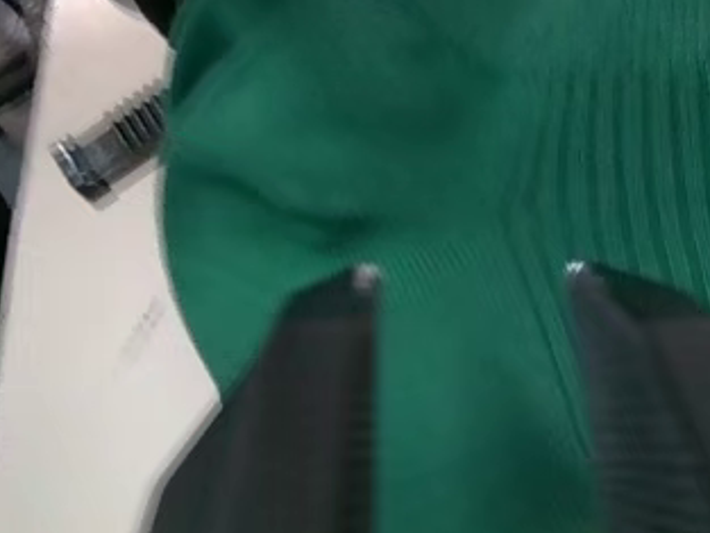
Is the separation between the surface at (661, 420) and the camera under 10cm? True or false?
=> true
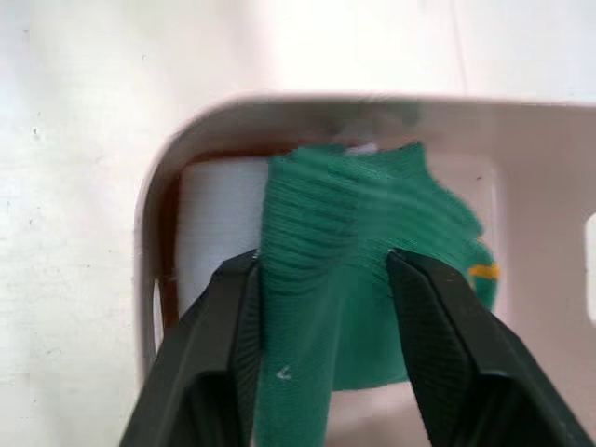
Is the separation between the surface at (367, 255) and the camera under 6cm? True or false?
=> false
